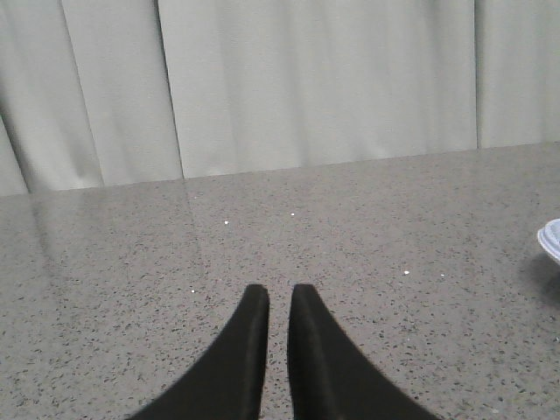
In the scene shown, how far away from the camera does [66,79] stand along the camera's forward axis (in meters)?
0.57

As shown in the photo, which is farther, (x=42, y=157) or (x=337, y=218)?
(x=42, y=157)

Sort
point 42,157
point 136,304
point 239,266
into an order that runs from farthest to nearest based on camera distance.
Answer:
point 42,157 → point 239,266 → point 136,304

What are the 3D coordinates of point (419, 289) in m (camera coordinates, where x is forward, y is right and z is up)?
(0.305, 0.098, -0.068)

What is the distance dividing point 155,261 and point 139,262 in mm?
15

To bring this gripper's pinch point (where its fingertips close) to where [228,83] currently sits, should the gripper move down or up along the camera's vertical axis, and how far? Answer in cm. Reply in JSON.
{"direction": "up", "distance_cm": 18.1}

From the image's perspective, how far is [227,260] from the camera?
0.38m

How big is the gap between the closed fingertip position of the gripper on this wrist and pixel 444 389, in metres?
0.15

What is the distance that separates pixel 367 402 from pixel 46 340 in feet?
0.97

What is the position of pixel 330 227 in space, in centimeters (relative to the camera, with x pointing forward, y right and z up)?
(42.2, 4.9, -3.4)

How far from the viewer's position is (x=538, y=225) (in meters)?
0.38

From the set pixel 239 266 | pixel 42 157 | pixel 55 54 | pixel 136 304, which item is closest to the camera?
pixel 136 304

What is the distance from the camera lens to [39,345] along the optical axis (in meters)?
0.29

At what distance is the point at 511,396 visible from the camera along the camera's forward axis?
21.1cm

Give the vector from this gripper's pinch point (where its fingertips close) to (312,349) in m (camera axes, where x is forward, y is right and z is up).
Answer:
(-0.035, 0.006, 0.004)

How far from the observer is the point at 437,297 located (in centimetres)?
29.5

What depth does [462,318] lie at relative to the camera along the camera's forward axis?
0.27m

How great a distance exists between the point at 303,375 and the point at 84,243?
1.378 ft

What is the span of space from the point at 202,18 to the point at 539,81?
0.47 m

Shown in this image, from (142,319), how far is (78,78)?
401mm

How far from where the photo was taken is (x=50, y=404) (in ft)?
0.79

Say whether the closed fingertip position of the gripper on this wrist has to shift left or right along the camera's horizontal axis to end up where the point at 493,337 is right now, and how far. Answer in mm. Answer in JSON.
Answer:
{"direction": "right", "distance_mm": 124}

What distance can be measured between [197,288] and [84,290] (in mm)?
98

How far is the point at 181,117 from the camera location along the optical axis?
1.958 feet

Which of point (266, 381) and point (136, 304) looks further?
point (136, 304)

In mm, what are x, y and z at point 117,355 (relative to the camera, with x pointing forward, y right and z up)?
(273, -102, -102)

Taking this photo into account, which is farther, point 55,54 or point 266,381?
point 55,54
